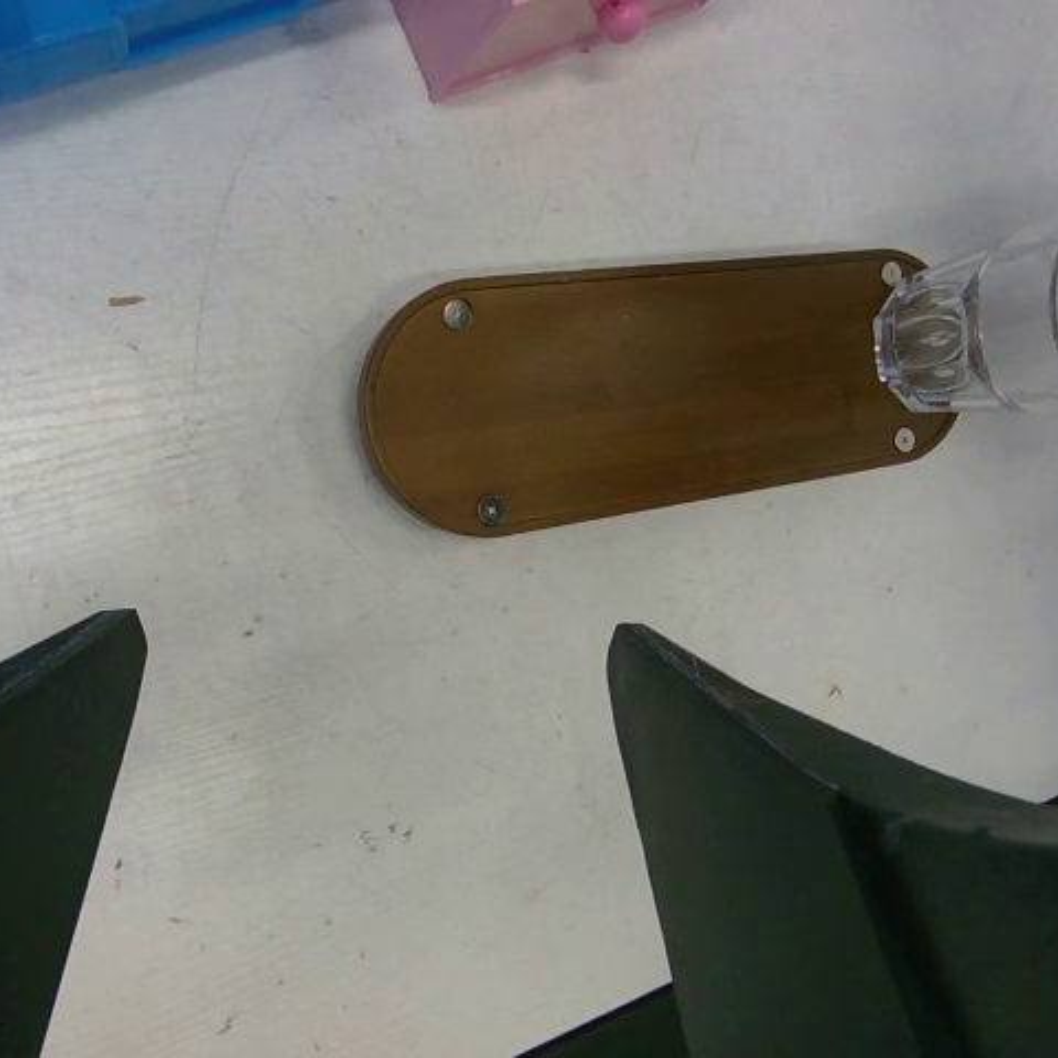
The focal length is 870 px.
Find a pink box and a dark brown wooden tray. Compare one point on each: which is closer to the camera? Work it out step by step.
Pink box: pixel (472, 42), depth ≈ 31.2 cm
Dark brown wooden tray: pixel (618, 391), depth ≈ 35.5 cm
Compare the depths: 31.2 < 35.5
Answer: pink box
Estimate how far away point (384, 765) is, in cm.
35.5
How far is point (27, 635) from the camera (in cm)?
31.0
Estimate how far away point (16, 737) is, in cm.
10.4
